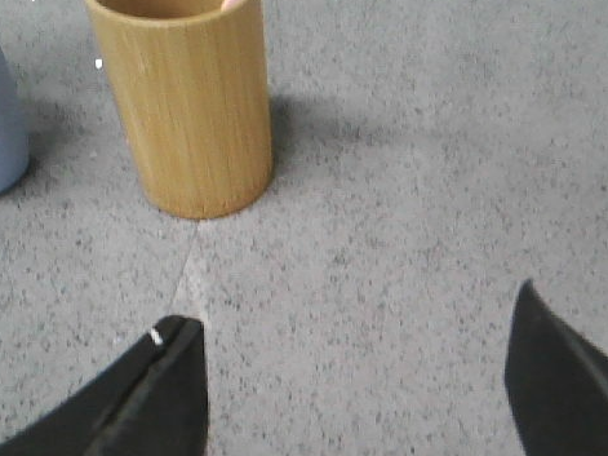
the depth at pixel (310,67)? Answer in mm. 461 millimeters
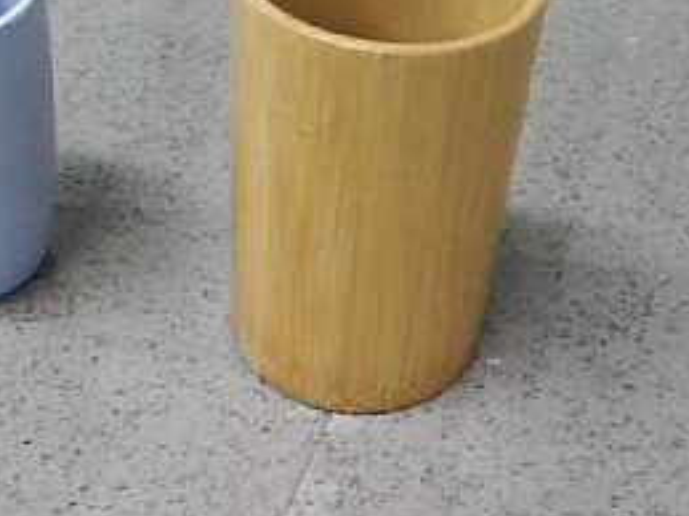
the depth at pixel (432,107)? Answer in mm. 326 millimeters
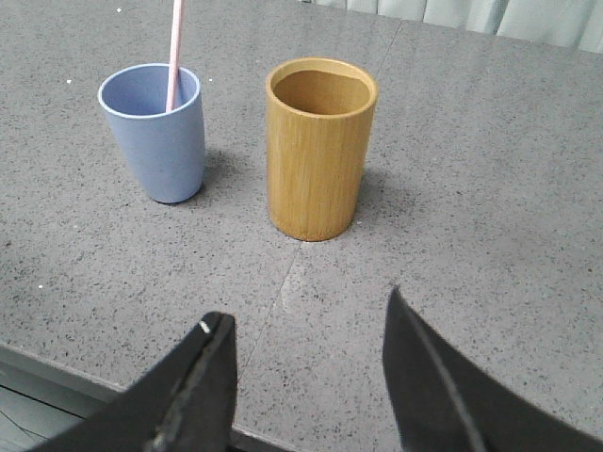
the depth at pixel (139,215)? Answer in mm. 422 millimeters
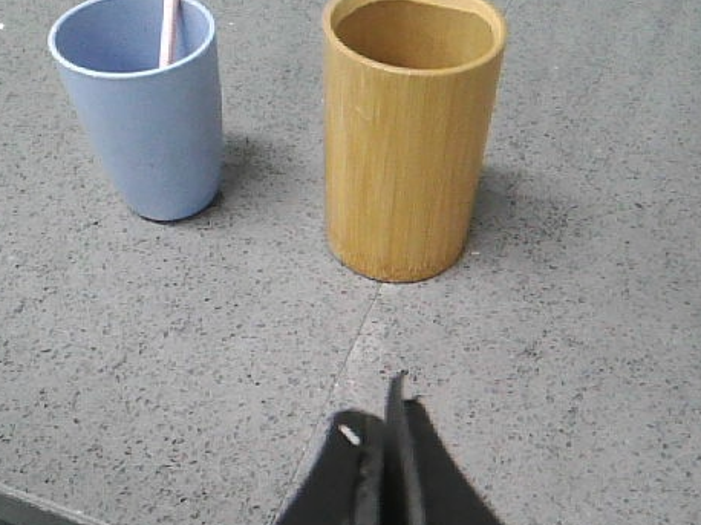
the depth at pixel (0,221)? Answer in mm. 433 millimeters
